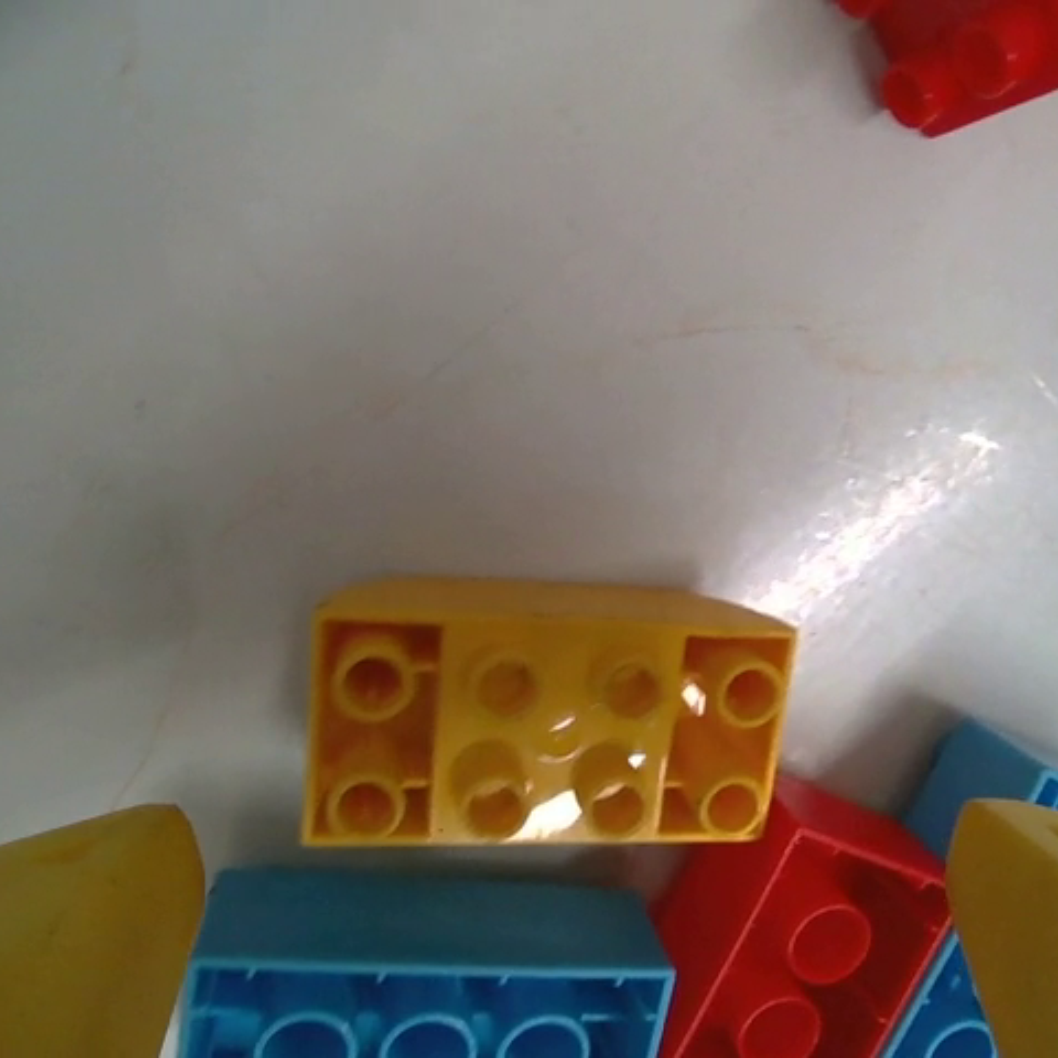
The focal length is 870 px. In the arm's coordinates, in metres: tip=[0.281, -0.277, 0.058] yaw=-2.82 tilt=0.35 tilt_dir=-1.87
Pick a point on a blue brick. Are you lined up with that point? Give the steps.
Blue brick: pixel (316, 964)
Going straight down, the gripper lands at: (541, 772)
Error right in the image ≈ -0.030 m
Error up in the image ≈ -0.022 m
Image right, in the arm's axes = (cos(yaw), sin(yaw)) = (cos(-2.82), sin(-2.82)) = (-0.949, -0.316)
Image up, in the arm's axes = (-sin(yaw), cos(yaw)) = (0.316, -0.949)
Move = error right * image right + error up * image up = -0.030 * (-0.949, -0.316) + (-0.022) * (0.316, -0.949) = (0.022, 0.030) m
Goal = tip + move = (0.281, -0.277) + (0.022, 0.030) = (0.303, -0.247) m
Length of the move = sqrt(0.022^2 + 0.030^2) = 0.037 m
Lined up (within 0.02 m)? 0.037 >= 0.02, so no
